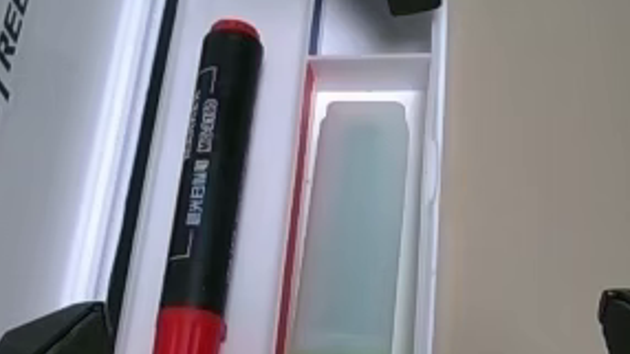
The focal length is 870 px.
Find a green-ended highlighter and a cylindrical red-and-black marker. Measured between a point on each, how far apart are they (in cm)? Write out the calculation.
Green-ended highlighter: at (342, 337), depth ≈ 22.8 cm
Cylindrical red-and-black marker: at (190, 330), depth ≈ 22.7 cm
Offset in the image plane ≈ 4.0 cm
Depth offset = 22.8 - 22.7 = 0.1 cm
Distance = sqrt(offset in the image plane^2 + depth offset^2) = sqrt(4.0^2 + 0.1^2) = 4.0 cm
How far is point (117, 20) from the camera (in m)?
0.260
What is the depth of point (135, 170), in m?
0.256
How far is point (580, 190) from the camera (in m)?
0.238
